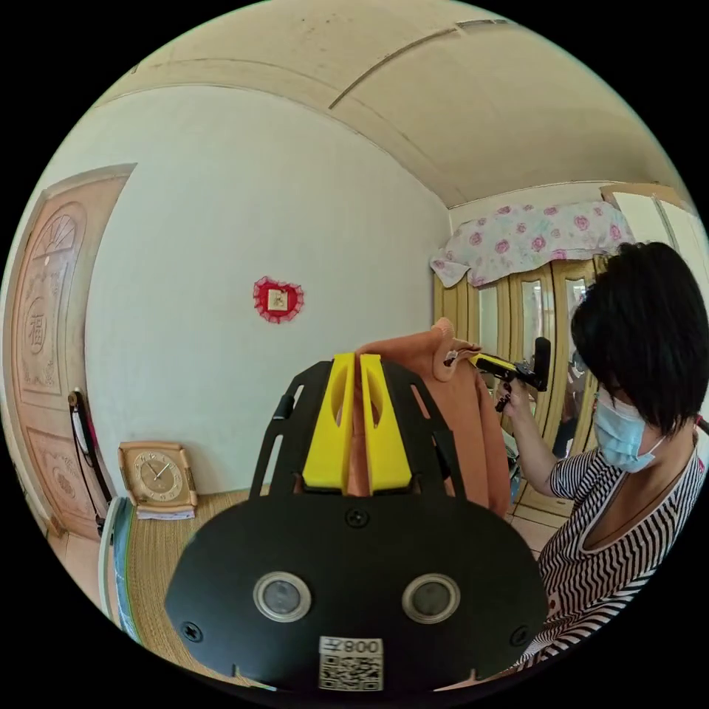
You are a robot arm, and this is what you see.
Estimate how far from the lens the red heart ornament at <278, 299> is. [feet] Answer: 4.0 ft
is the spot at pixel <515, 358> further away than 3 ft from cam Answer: yep
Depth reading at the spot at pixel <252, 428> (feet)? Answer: 3.8 ft
